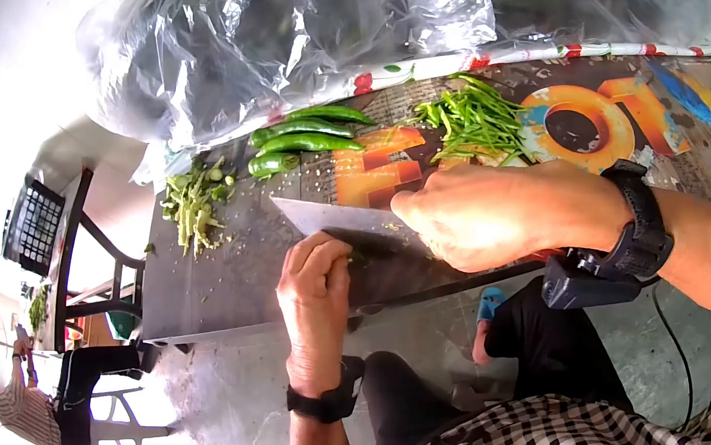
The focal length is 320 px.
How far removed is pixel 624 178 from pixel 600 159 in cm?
19.3

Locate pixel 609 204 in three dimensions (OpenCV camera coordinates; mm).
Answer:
(122, -10, 119)

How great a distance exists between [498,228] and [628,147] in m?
0.27

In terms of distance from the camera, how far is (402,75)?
1.251 ft

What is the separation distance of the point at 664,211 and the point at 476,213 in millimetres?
108

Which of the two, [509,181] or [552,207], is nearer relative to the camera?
[552,207]

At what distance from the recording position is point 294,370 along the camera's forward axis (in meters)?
0.28

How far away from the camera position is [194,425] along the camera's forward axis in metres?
1.13

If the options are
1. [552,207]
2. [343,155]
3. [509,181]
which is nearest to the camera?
[552,207]

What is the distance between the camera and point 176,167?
0.51 metres

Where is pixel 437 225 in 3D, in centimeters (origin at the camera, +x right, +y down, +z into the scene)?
(4.8, 0.1, 18.5)

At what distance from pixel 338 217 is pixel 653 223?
0.763 feet

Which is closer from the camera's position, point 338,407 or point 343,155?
point 338,407

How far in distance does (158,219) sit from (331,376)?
1.417ft

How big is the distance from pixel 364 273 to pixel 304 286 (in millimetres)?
74

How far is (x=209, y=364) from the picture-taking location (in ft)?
4.00

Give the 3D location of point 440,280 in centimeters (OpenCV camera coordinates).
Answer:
(7.7, 5.3, 28.4)

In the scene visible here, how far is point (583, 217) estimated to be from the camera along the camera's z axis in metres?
0.12

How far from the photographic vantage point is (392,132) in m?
0.38

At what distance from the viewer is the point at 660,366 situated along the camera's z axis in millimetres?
589

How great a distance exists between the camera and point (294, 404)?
0.26 meters

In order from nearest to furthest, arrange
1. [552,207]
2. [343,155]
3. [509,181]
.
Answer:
[552,207] → [509,181] → [343,155]
